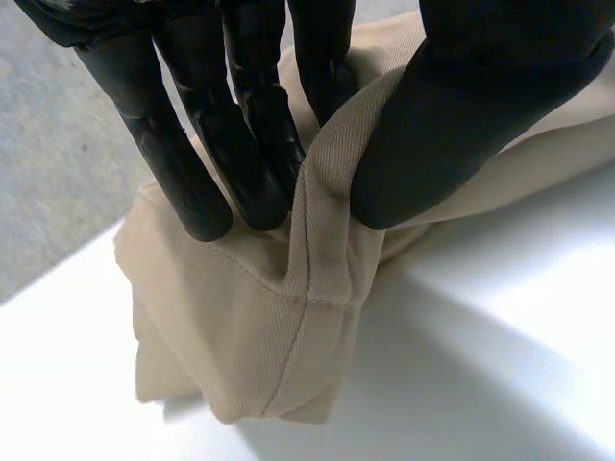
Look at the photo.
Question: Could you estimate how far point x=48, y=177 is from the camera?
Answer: The range from the camera to point x=48, y=177 is 0.470 m.

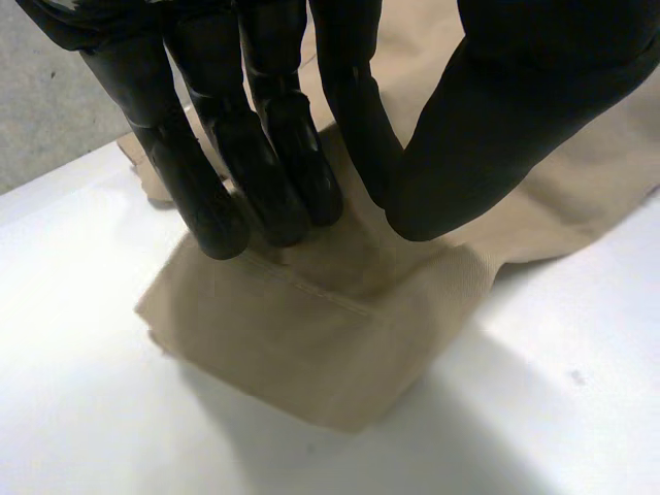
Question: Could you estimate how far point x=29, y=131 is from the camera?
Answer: The range from the camera to point x=29, y=131 is 0.518 m.

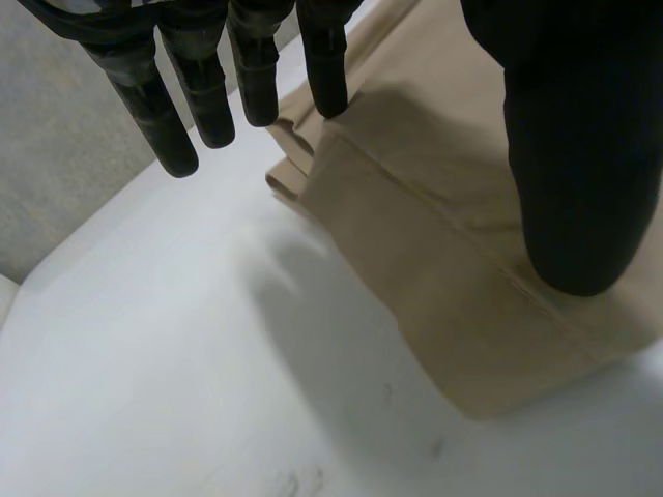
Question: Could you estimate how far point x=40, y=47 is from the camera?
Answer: The range from the camera to point x=40, y=47 is 0.498 m.

